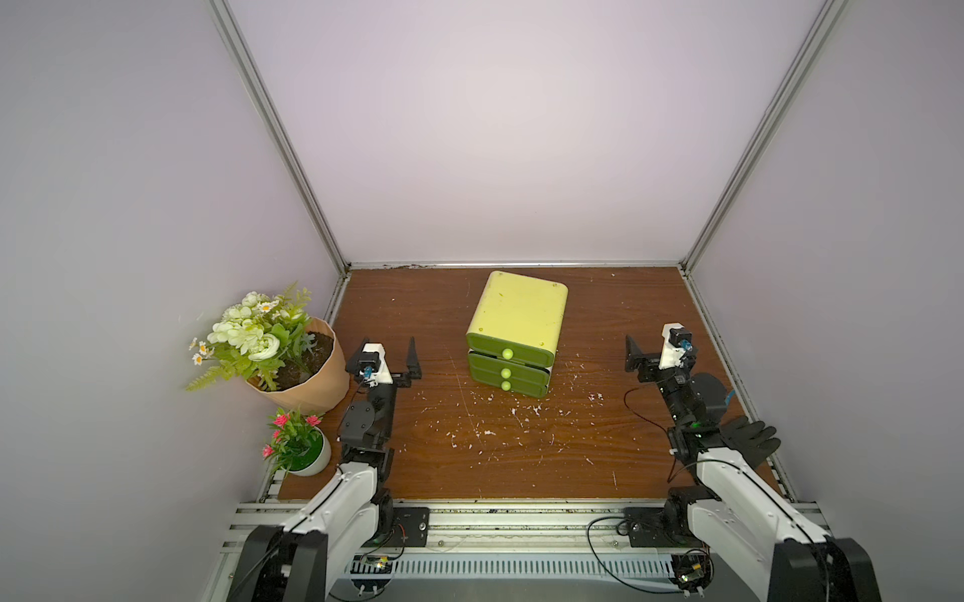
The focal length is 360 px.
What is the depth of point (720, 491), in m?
0.557
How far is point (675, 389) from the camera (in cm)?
69.3
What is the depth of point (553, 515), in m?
0.777
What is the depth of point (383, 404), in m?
0.693
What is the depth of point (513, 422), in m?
0.897
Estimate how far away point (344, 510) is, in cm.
52.6
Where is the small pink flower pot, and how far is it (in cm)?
(300, 444), 78.4 cm
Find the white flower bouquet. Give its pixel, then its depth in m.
(266, 336), 0.690 m
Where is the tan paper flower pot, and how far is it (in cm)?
(314, 382), 77.7 cm
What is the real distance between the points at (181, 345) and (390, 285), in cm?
62.3
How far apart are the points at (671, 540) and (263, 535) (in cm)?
71.5
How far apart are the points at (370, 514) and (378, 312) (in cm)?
62.0
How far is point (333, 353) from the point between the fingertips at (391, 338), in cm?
15.2
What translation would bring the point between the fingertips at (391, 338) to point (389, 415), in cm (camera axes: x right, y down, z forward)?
1.9, 13.7, -8.3
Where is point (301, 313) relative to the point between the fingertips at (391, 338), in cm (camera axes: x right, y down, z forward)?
-17.9, -5.5, -2.6
